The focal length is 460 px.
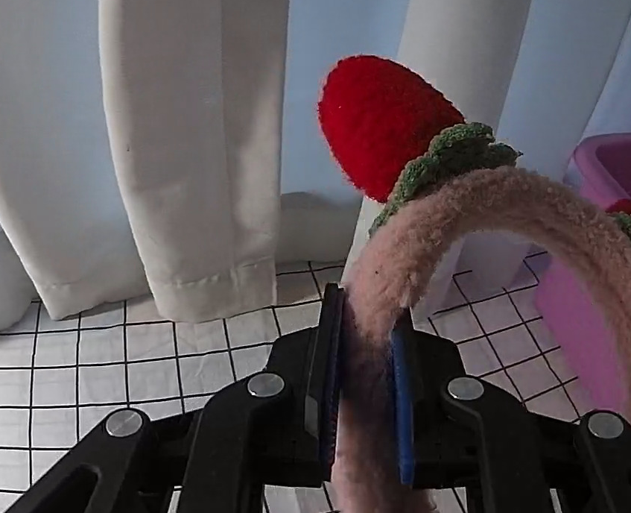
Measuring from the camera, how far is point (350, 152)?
0.14 metres

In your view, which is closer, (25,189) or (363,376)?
(363,376)

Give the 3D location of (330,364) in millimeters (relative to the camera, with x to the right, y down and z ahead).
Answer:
(3, 22, 93)

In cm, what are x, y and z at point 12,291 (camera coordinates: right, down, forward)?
(-29.0, 4.5, 36.7)

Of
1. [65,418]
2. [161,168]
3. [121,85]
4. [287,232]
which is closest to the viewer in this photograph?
[121,85]

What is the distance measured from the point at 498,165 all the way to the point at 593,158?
0.783ft

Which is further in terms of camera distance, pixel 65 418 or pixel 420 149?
pixel 65 418

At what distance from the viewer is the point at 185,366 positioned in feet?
1.23

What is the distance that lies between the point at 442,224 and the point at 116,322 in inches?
14.18

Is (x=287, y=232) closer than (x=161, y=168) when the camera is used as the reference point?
No

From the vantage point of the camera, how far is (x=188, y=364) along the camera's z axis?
14.84 inches

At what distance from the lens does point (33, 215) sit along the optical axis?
280mm

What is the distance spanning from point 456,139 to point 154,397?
32.6 cm

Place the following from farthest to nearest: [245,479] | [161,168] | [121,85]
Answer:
[161,168]
[121,85]
[245,479]

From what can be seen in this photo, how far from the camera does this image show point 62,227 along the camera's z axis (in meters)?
0.31

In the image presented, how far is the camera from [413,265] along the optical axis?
0.11 metres

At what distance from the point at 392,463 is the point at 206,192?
0.23m

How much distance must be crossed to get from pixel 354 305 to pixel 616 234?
0.09m

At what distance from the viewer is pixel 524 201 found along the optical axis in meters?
0.12

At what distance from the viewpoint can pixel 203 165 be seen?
27.4 centimetres

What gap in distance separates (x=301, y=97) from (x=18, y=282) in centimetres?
31.7

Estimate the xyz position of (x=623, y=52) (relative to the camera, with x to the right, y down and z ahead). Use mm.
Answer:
(297, -188, 335)

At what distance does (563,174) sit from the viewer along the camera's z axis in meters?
0.34
